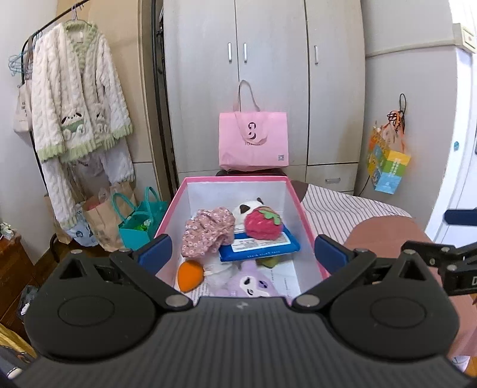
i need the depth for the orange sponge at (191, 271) 12.2 in.
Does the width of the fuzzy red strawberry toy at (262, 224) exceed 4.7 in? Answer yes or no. No.
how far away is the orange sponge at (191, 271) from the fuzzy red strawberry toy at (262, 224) 5.1 in.
